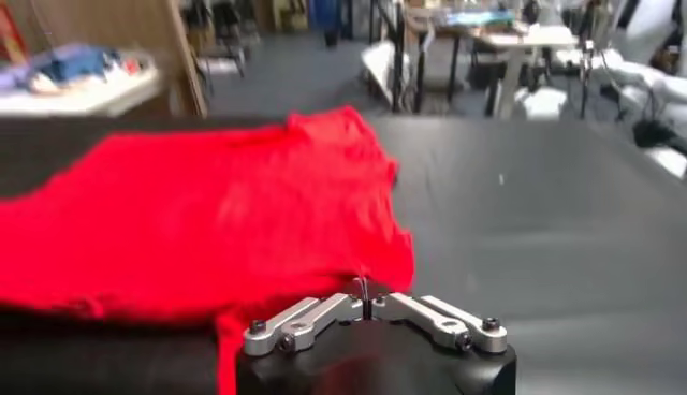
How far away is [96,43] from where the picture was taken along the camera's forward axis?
1.411 metres

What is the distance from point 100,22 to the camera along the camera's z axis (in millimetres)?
1380

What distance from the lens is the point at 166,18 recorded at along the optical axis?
4.634 ft

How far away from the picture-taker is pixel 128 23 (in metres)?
1.398

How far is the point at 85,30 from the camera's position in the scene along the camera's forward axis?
1.383 metres

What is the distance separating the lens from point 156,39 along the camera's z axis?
56.79 inches

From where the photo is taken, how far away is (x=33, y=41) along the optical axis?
1.382m
